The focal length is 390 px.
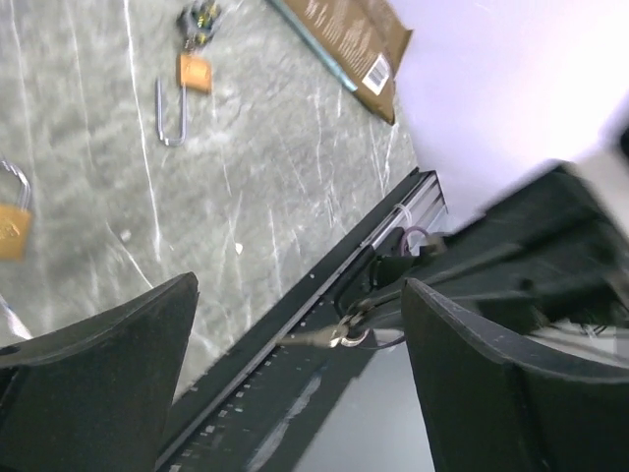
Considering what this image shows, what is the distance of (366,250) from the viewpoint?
0.53m

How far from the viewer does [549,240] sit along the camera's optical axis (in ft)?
0.59

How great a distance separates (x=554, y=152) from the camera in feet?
1.97

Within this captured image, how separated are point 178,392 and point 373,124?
0.44 m

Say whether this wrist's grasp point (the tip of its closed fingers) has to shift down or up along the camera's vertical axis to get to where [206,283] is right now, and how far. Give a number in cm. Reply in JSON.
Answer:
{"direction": "down", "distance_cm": 2.2}

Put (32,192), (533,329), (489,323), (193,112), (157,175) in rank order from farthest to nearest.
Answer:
(193,112)
(157,175)
(32,192)
(533,329)
(489,323)

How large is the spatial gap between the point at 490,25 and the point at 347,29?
247 millimetres

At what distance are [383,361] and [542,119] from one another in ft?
1.45

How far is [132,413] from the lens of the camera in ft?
0.32

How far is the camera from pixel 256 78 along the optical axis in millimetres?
398

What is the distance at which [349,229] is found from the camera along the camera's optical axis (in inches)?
19.97

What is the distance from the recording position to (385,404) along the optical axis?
541 mm

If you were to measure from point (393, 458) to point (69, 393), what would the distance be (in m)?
0.58

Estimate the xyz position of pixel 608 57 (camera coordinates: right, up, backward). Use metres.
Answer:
(0.398, 0.243, -0.512)

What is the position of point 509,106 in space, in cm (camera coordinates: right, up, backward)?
(31.1, 20.8, -60.4)

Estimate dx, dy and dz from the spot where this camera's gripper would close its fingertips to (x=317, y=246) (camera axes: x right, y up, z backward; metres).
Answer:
(0.012, 0.008, -0.308)

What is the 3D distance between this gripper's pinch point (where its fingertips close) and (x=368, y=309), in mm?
52

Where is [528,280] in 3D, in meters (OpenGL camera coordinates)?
(0.101, -0.020, -0.179)

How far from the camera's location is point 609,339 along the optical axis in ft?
2.15

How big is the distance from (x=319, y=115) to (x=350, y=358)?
0.30 meters

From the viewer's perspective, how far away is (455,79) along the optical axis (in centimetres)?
62.6

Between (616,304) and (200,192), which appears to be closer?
(616,304)

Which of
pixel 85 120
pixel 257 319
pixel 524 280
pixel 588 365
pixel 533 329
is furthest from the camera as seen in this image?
pixel 257 319

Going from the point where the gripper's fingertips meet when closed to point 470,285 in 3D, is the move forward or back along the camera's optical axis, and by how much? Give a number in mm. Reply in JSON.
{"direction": "forward", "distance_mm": 33}

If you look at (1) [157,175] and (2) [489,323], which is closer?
(2) [489,323]

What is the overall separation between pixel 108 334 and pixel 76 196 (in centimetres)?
21.8

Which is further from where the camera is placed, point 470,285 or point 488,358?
point 470,285
